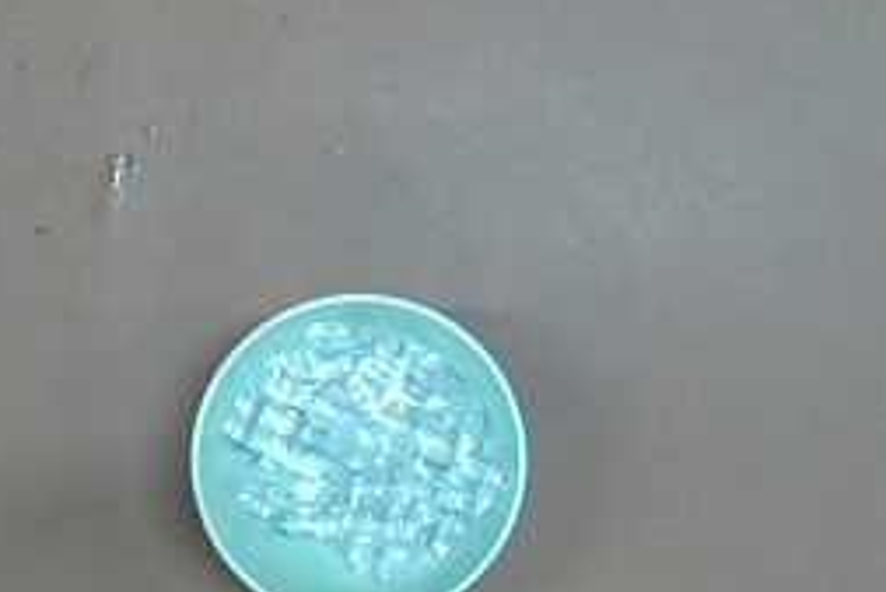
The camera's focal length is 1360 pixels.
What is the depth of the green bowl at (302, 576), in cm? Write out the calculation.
Actual size ≈ 13.5 cm
Opposite edges: (241, 343), (474, 576)
Size in pixels = √((474 - 241)² + (576 - 343)²) = 330 px
Distance from the camera = focal length · actual size / size in pixels = 1360 · 13.5 / 330 = 55.6 cm
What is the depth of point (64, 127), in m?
0.584
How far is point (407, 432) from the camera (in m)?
0.572
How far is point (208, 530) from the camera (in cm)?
60.2
